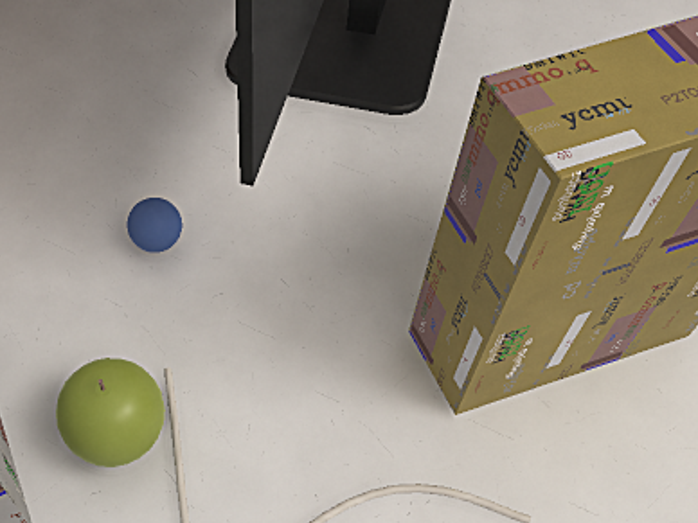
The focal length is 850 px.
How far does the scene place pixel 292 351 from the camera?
56.8cm

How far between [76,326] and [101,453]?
123mm

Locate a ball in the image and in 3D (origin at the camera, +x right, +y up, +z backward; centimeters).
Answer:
(155, 225), at (-13.4, 2.5, -57.6)

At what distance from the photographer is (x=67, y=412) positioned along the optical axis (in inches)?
18.50

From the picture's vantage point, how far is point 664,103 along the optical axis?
0.40 meters

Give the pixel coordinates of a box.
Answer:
(632,187)

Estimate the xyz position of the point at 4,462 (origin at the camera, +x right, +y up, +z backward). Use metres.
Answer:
(-0.196, -0.116, -0.456)

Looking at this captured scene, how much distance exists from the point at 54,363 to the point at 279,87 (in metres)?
0.23

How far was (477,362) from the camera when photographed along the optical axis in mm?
498

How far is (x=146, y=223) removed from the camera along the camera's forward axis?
1.889 ft

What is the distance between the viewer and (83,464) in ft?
1.66

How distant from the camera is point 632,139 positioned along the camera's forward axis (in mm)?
386

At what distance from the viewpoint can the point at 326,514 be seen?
1.641 ft

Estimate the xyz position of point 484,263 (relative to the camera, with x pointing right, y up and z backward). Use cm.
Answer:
(6.7, -0.1, -45.5)
